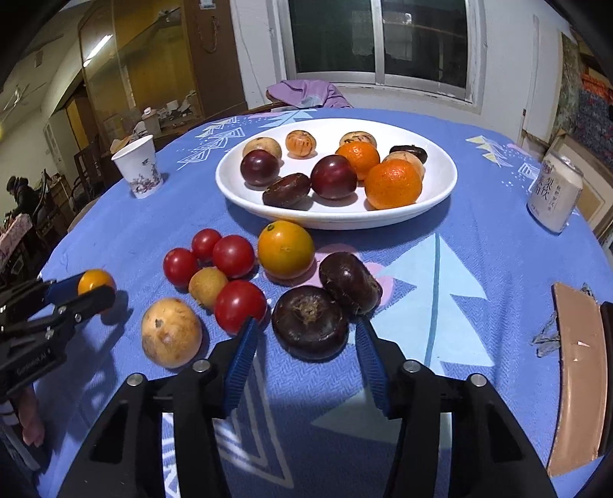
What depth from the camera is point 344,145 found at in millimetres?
206

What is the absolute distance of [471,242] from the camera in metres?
0.170

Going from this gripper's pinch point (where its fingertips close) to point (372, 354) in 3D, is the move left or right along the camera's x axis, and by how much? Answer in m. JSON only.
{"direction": "right", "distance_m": 0.024}

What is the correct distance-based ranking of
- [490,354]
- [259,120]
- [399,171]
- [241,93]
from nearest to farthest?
[490,354], [399,171], [259,120], [241,93]

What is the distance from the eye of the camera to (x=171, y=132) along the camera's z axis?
89.9 centimetres

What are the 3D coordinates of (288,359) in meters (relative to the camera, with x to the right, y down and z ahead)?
(-0.011, 0.055, 0.125)

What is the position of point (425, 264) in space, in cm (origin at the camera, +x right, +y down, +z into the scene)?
(8.7, 0.2, 15.9)

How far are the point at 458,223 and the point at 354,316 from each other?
14.1 centimetres

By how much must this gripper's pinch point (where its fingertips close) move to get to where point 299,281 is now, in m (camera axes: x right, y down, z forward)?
(-0.007, -0.023, 0.031)

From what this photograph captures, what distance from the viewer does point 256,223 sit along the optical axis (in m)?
0.207

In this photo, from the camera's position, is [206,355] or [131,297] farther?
[131,297]

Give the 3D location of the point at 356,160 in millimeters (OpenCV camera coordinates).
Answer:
(44, -92, 198)

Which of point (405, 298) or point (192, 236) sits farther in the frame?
point (192, 236)

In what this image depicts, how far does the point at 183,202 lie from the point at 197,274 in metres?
0.155

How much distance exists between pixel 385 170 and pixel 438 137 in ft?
0.958

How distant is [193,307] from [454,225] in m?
0.228

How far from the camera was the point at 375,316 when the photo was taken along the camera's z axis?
0.137m

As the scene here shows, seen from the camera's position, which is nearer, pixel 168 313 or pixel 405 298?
pixel 168 313

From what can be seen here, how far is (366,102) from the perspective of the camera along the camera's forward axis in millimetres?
1048

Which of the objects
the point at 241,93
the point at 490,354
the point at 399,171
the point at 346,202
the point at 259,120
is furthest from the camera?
the point at 241,93

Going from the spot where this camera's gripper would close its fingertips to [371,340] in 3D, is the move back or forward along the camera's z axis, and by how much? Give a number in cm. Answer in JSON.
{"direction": "back", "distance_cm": 4.0}

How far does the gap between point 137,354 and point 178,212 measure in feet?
0.552

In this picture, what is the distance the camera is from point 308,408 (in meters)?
0.105

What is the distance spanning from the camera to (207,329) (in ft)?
0.464

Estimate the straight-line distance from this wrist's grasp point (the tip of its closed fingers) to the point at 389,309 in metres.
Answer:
0.051

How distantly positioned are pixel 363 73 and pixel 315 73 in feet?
0.942

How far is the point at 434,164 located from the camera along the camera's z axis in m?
0.220
